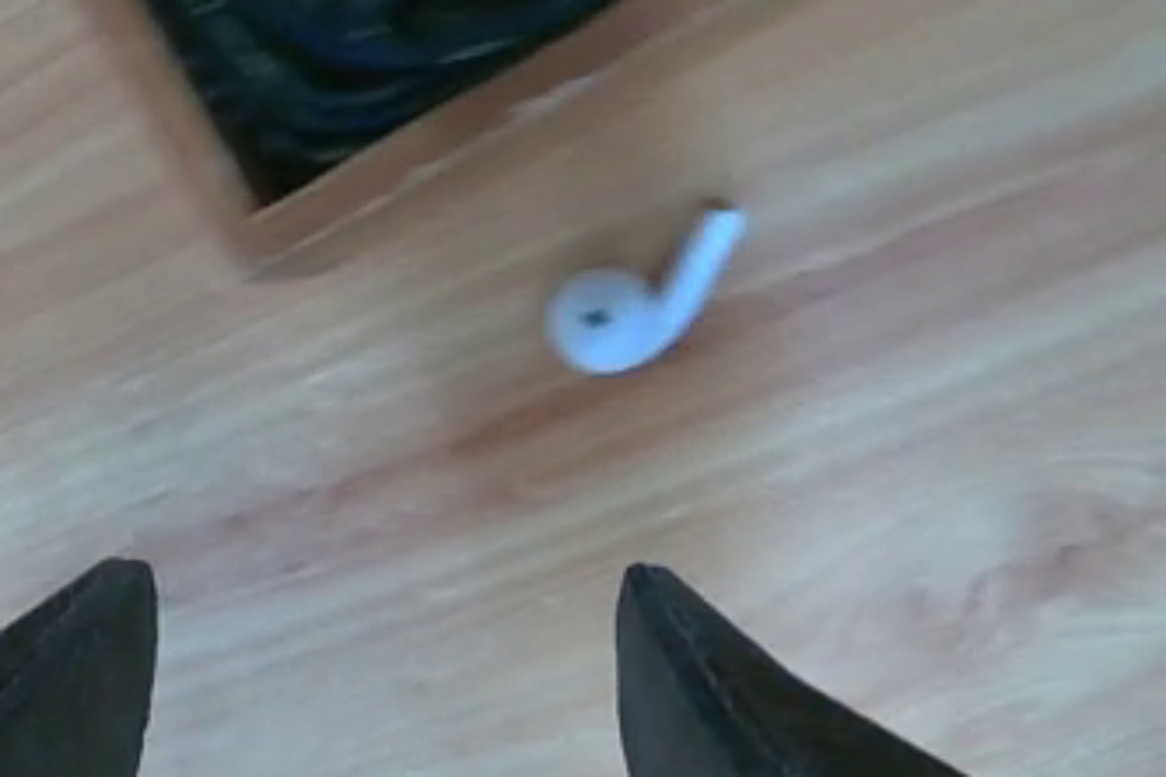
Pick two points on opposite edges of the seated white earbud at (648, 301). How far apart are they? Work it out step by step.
True span ≈ 2.9 cm
Edge pixels: (554, 348), (727, 262)
Span in the image = √((727 − 554)² + (348 − 262)²) = 193 px
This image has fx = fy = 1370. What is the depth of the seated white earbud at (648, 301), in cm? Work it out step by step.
Distance = focal length × true span ÷ span in the image = 1370 × 2.9 ÷ 193 = 20.6 cm
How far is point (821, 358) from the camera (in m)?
0.210
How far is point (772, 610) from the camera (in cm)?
21.6
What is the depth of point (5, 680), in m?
0.109
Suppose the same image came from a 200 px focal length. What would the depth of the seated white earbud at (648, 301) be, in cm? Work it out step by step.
Distance = focal length × true span ÷ span in the image = 200 × 2.9 ÷ 193 = 3.0 cm
